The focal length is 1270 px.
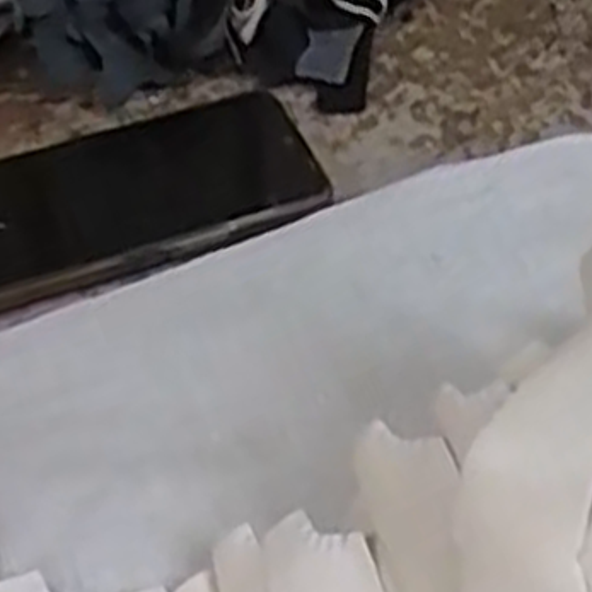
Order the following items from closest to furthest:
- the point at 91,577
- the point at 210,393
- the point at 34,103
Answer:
the point at 91,577 < the point at 210,393 < the point at 34,103

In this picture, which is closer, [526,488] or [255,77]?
[526,488]

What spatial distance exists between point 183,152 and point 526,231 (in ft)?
0.476

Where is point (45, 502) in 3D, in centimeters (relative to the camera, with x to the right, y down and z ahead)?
(-7.3, 6.0, 36.9)

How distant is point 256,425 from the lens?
399 millimetres

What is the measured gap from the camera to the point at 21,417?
40.0 cm

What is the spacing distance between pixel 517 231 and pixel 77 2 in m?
0.205

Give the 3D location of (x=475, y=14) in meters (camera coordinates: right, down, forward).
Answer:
(0.080, -0.126, 0.564)

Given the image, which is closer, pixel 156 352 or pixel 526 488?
pixel 526 488

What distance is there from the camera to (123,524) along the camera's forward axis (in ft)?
1.206

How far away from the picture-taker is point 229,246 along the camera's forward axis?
441mm

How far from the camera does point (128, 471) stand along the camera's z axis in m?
0.379

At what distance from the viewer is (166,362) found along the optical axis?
408mm

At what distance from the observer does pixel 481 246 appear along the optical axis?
43.3 centimetres

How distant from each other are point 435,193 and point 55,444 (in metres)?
0.158

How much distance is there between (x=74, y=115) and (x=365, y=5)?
0.136 m

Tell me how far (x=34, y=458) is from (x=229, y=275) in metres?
0.092

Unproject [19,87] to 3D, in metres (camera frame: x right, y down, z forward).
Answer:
(-0.119, -0.089, 0.542)

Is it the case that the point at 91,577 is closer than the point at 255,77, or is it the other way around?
the point at 91,577

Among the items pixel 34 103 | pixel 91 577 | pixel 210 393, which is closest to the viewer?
pixel 91 577

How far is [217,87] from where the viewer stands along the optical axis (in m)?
0.547

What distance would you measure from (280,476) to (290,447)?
1.0cm

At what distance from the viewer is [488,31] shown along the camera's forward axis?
0.552 m
